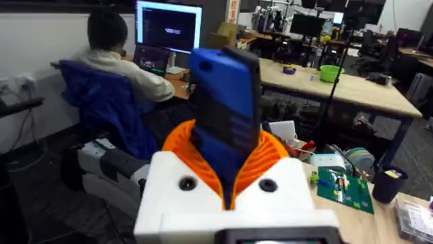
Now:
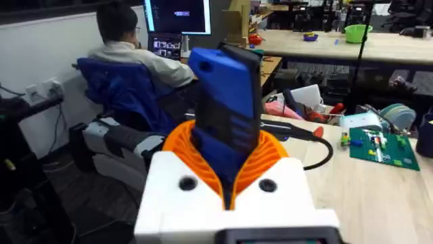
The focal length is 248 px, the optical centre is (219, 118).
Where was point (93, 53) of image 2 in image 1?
[78, 57]
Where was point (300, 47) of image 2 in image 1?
[279, 78]
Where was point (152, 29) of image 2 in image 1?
[140, 41]
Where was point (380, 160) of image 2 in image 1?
[342, 201]
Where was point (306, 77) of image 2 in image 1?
[281, 105]
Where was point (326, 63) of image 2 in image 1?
[300, 96]
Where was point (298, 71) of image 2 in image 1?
[274, 99]
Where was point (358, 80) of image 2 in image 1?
[327, 116]
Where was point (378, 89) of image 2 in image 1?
[344, 126]
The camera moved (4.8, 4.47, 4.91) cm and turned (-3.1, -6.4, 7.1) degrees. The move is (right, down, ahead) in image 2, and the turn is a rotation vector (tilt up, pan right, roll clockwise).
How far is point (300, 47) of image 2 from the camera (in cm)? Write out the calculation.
Same point in image 1: (279, 78)
Lens distortion: small
Without the rotation = (279, 78) rotated by (3.1, 6.4, -7.1) degrees = (303, 53)
Disparity in y = 53 - 47 = 6 px, too small to triangulate
Depth ~ 215.6 cm
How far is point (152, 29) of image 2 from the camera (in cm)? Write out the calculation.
Same point in image 1: (140, 41)
Lens distortion: small
Without the rotation = (140, 41) rotated by (3.1, 6.4, -7.1) degrees = (159, 37)
Disparity in y = 37 - 29 = 8 px, too small to triangulate
Depth ~ 206.9 cm
